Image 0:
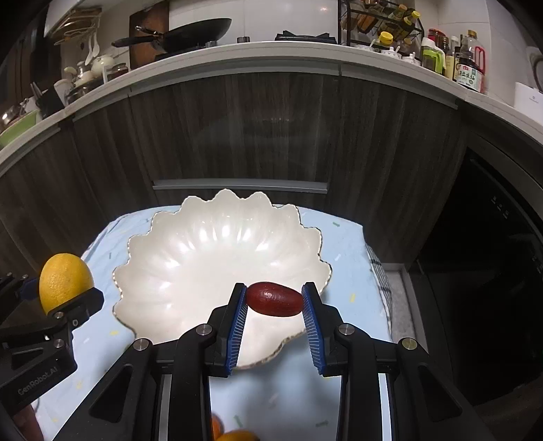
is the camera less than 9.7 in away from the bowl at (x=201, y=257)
no

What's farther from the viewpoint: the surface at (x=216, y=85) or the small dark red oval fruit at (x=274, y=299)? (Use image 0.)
the surface at (x=216, y=85)

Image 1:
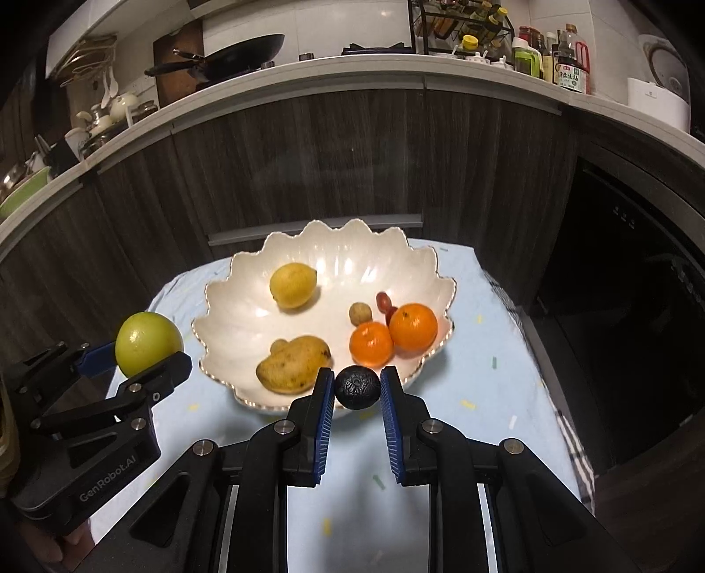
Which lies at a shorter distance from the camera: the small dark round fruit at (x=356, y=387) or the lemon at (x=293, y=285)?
the small dark round fruit

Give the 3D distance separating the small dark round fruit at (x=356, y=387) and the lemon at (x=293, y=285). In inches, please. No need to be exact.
9 in

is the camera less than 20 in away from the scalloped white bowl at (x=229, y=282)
yes

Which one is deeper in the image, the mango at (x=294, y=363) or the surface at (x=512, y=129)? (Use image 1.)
the surface at (x=512, y=129)

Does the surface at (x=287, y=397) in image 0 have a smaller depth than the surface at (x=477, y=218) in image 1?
yes

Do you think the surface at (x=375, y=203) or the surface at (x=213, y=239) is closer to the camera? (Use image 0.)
the surface at (x=213, y=239)

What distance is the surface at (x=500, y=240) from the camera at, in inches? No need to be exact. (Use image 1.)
26 in

